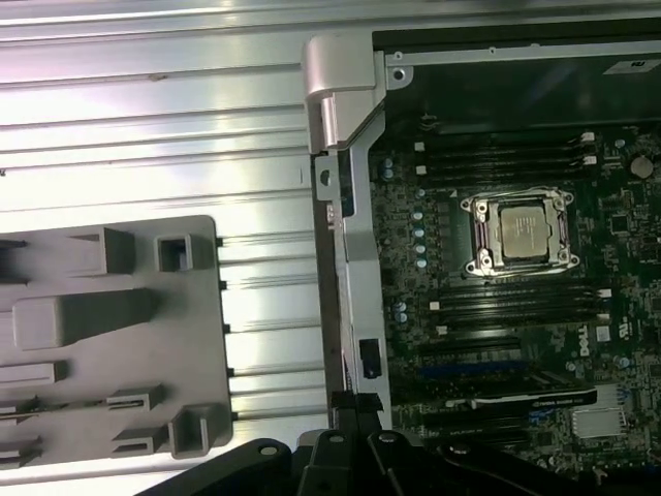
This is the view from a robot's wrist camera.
The real-world distance between the spot at 169,354 and the tray located at 187,330 is approximately 0.027 meters.
Measured from the camera, the tray located at 187,330 is 0.365 meters away.
In this image, the depth of the spot at 169,354 is roughly 0.364 meters.
Relative to the camera, the spot at 389,148 sits at a depth of 0.362 meters.
Judging by eye, the spot at 558,158 is 0.361 meters from the camera.
From where the picture was taken, the spot at 326,384 is about 0.355 meters away.
